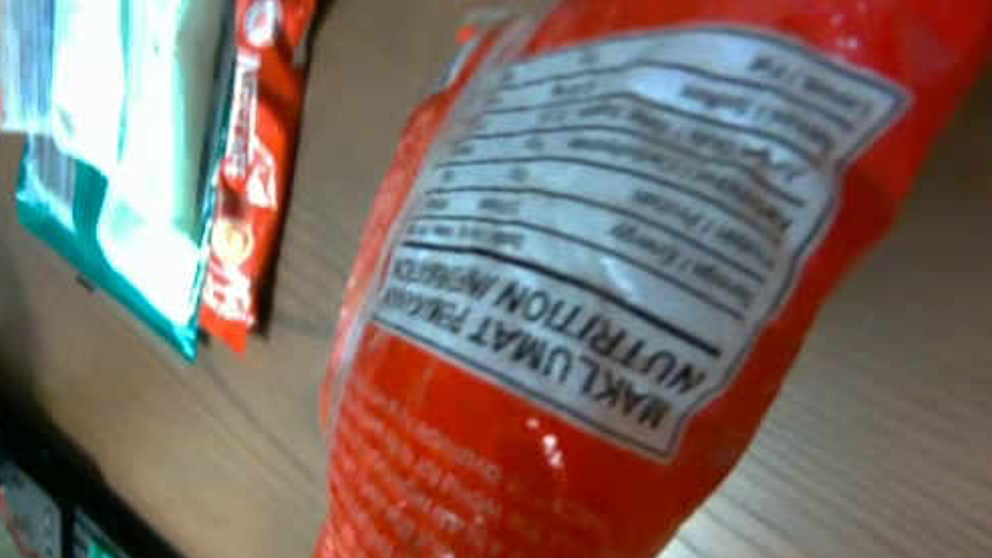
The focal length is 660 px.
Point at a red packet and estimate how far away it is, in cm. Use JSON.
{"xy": [262, 182], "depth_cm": 24.2}
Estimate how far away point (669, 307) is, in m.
0.07
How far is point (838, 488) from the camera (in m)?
0.17
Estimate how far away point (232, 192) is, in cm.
24.7
